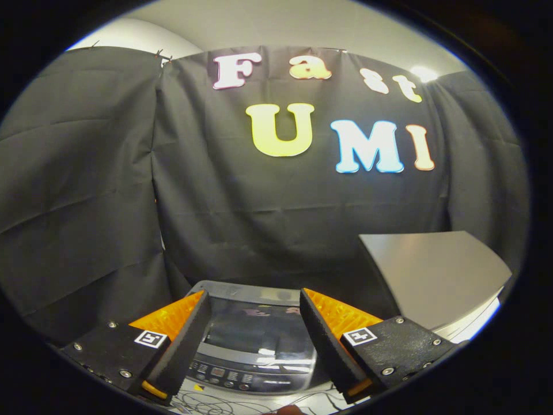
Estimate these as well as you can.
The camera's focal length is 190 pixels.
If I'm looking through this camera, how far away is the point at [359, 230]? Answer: 89.4 cm or so.
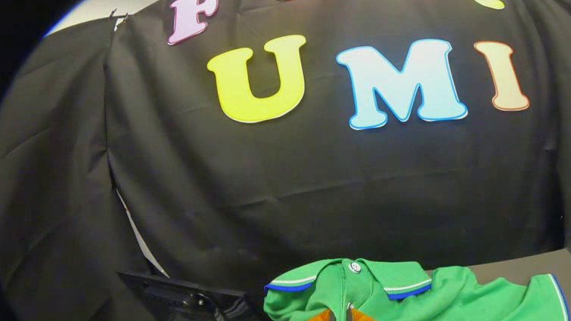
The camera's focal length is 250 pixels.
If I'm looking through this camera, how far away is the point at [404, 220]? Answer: 71.0 cm or so.
